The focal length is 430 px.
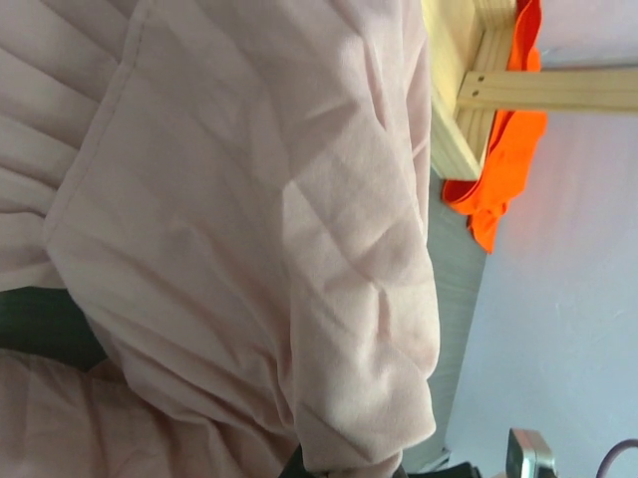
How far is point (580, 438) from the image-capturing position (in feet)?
2.274

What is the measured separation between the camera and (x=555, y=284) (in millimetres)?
716

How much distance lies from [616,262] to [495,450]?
16.17 inches

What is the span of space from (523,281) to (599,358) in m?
0.172

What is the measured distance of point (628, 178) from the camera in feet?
2.108

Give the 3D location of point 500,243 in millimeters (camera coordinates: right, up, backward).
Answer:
(336, -8, -772)

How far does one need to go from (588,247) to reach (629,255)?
5.9cm

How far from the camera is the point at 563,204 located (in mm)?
706

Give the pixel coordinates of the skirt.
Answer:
[255, 230]

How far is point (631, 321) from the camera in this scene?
64.6 cm

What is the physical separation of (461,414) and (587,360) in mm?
263

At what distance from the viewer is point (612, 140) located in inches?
25.92

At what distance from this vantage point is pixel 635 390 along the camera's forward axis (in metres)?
0.644

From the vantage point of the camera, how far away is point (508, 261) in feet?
2.507

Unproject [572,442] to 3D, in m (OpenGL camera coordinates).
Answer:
(0.435, -0.350, -0.701)
